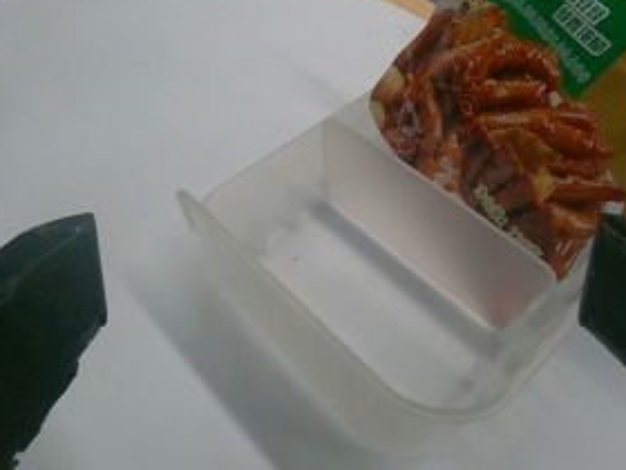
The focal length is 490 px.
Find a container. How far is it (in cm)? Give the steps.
Pixel: (410, 309)
Opposite edges: (280, 355), (451, 197)
Apparent size = √((451 - 280)² + (355 - 197)²) = 233 px
Physical size ≈ 10.6 cm
Depth = focal length · physical size / apparent size = 490 · 10.6 / 233 = 22.3 cm
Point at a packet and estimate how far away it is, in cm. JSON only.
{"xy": [573, 95], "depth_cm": 19.1}
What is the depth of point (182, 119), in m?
0.339
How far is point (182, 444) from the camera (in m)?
0.205
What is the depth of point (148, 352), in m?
0.231
